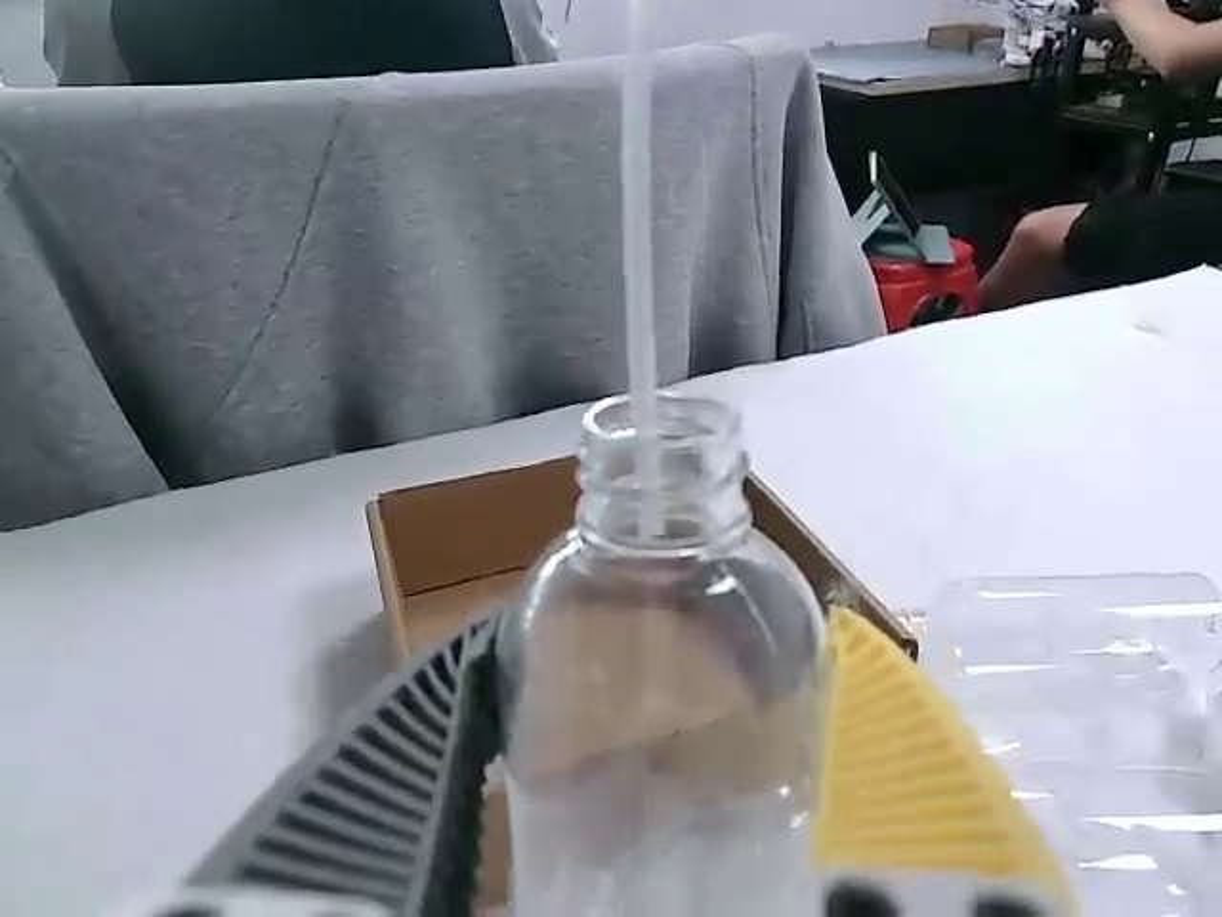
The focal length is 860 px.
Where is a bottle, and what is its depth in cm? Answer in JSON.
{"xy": [663, 650], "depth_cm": 10.0}
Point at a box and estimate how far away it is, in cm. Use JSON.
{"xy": [455, 543], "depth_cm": 35.7}
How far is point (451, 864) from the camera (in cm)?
8.4
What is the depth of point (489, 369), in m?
0.484
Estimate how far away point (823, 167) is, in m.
0.525
